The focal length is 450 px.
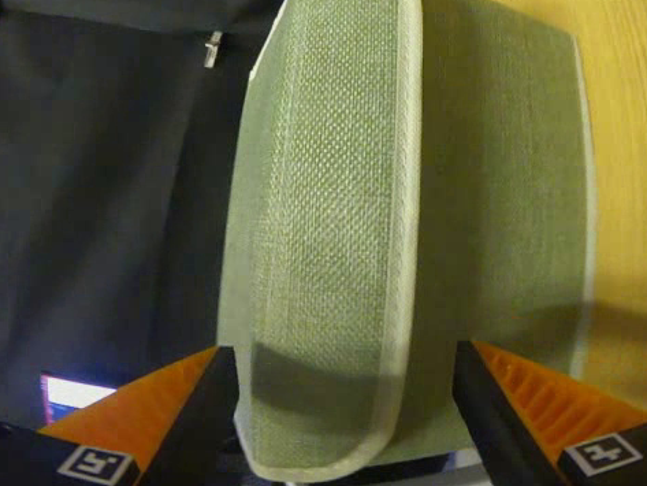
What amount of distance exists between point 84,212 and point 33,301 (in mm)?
297

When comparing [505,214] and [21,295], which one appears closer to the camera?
[505,214]

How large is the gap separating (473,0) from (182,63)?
0.980m

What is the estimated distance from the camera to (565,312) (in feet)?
0.695

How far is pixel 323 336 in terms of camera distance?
0.498 ft

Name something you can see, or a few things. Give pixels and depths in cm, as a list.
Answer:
- wooden table [636,71]: 18.7 cm
- green fabric storage box [404,211]: 15.6 cm
- black cloth wall [36,211]: 93.8 cm

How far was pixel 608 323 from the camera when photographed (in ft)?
0.699

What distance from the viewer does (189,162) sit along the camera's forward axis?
1.018 metres

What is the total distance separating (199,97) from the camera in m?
1.009

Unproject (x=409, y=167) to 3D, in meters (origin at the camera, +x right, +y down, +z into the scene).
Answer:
(0.031, -0.030, 0.156)

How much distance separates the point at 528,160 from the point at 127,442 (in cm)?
20.9

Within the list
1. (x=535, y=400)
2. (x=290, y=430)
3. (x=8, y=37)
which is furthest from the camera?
(x=8, y=37)

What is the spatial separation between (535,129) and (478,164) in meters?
0.049

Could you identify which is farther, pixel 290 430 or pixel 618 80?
pixel 618 80

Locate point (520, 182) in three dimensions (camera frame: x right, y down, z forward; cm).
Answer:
(9.4, -3.0, 19.8)

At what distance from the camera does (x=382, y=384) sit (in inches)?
6.06

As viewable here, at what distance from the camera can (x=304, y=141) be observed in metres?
0.153

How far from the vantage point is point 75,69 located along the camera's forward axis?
3.030ft
